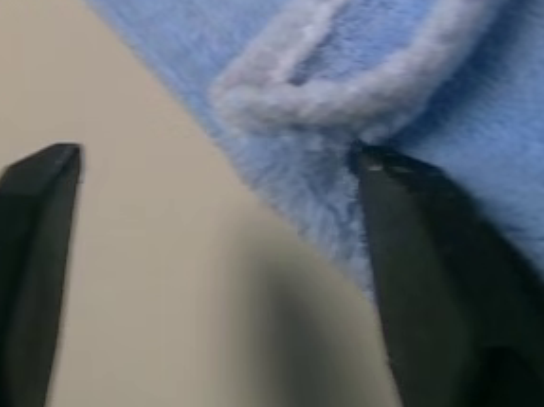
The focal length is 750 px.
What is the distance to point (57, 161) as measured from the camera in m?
0.109

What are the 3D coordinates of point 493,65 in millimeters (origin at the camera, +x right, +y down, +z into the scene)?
(37, -24, 133)

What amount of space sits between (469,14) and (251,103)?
41mm

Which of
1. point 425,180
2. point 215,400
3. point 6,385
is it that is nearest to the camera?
point 6,385

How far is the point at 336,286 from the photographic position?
0.501ft

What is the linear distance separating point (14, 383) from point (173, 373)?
0.081 meters

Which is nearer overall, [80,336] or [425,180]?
[425,180]

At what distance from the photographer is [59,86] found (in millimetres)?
197

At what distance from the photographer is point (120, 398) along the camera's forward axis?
6.31 inches

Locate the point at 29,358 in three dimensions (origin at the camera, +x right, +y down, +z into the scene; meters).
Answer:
(-0.028, 0.018, 0.086)

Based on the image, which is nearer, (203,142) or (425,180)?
(425,180)

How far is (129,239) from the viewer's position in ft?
0.566

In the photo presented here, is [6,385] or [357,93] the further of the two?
[357,93]

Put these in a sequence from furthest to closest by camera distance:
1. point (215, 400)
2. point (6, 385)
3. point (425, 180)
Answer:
point (215, 400)
point (425, 180)
point (6, 385)

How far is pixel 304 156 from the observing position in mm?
139

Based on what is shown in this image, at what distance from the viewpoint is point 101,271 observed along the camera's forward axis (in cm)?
17.2

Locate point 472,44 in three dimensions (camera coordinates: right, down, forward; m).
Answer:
(0.034, -0.028, 0.134)

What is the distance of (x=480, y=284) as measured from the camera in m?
0.093

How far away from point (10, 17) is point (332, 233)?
12.9 centimetres

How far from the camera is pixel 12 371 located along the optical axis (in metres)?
0.078

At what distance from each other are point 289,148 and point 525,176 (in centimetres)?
3.9

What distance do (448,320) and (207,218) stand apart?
8.3 centimetres

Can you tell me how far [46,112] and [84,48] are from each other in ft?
0.069
